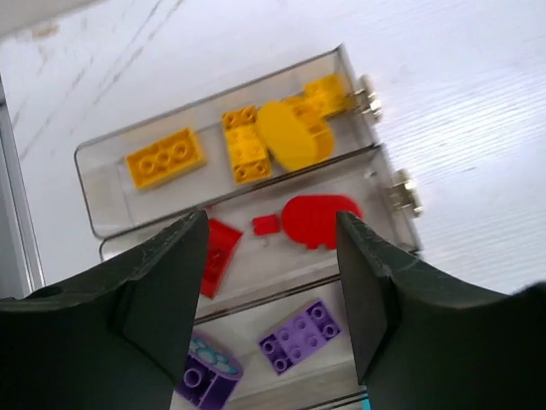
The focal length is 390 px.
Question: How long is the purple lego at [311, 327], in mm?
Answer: 61 millimetres

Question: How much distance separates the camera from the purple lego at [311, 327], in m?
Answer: 0.308 metres

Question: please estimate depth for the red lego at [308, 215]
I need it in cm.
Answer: 30.5 centimetres

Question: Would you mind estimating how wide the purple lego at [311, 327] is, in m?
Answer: 0.033 metres

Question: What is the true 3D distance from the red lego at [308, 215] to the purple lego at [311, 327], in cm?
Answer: 8.9 centimetres

